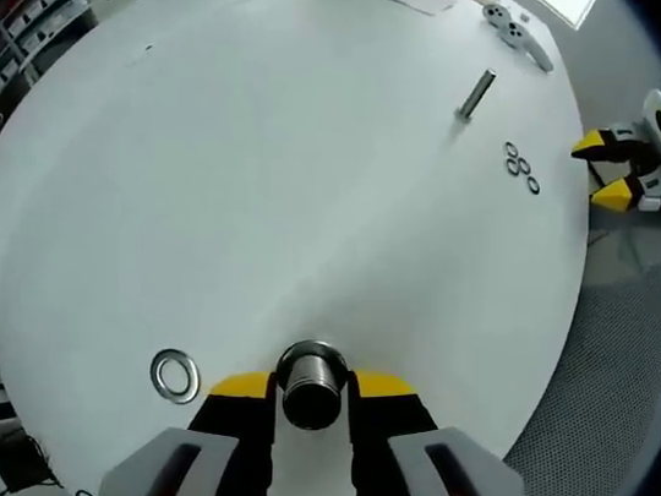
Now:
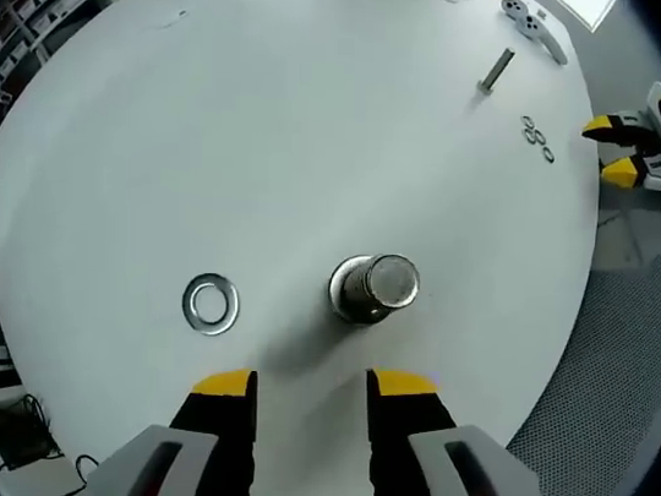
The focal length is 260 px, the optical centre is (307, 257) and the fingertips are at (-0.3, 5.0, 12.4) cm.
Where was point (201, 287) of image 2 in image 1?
[164, 361]
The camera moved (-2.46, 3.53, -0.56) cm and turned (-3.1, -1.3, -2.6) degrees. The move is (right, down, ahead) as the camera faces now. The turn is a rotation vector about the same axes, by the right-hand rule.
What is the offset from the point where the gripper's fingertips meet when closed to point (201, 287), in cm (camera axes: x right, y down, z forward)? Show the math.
Match in image 1: (164, 361)
Lens distortion: too large to triangulate
Depth ≈ 14.8 cm
Right of the camera ≈ -6.4 cm
Down from the camera ≈ 1.8 cm
Offset = (right, down, depth) − fingertips = (-6.4, 1.8, 14.8) − (-0.3, 5.0, 12.4) = (-6.1, -3.2, 2.4) cm
Would the fingertips close on that exact spot? no
